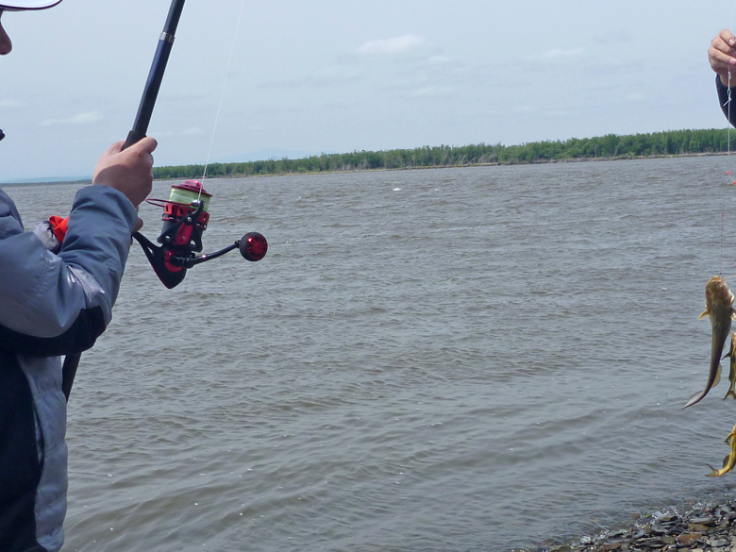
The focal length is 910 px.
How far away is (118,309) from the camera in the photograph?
15.9 m

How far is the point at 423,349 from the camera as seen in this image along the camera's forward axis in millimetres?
11602

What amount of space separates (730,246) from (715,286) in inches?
667

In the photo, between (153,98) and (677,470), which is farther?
(677,470)

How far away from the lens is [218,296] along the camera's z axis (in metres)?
16.5

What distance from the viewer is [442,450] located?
7.95 m

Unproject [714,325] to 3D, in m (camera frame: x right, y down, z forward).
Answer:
(1.71, 0.24, 4.43)

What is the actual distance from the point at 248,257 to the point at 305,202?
38.8 m

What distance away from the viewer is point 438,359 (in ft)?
36.4

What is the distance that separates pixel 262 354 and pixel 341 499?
194 inches

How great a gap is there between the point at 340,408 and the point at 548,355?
3.03m

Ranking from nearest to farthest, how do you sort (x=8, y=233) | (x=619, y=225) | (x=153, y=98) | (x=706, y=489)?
1. (x=8, y=233)
2. (x=153, y=98)
3. (x=706, y=489)
4. (x=619, y=225)

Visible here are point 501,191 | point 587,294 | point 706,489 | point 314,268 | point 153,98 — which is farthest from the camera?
point 501,191

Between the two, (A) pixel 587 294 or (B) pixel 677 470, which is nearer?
(B) pixel 677 470

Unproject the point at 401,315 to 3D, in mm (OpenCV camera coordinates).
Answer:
(513, 607, 13787)

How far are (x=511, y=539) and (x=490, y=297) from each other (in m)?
8.91

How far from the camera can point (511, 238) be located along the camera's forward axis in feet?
76.2

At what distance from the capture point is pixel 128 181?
2.29 m

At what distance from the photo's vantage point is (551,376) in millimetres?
10166

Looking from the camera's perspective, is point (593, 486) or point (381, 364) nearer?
point (593, 486)

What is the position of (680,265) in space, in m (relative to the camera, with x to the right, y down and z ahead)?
(5.99, -0.20, 17.25)

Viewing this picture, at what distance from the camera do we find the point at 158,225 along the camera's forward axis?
1141 inches

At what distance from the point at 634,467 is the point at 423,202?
32.1 m
